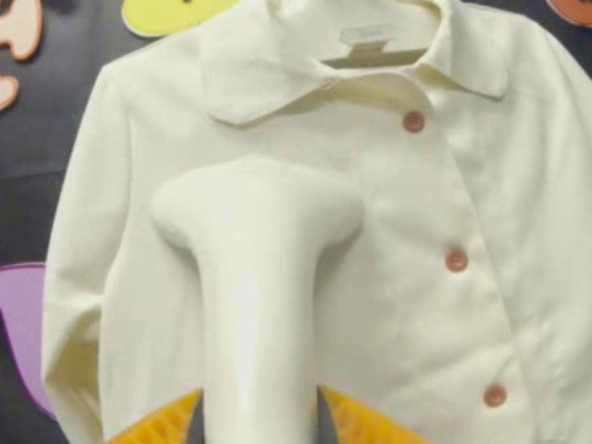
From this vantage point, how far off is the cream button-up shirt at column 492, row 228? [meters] about 0.27 meters
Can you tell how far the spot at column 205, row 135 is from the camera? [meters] about 0.27 meters
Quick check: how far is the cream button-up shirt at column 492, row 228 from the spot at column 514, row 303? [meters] about 0.05 meters
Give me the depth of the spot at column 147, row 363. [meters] about 0.22 meters
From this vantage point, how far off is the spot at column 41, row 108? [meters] about 0.62 meters
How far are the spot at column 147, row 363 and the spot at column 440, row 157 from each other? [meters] about 0.21 meters
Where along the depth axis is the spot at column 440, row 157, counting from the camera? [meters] about 0.28 meters
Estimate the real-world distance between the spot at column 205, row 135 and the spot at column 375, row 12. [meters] about 0.18 meters
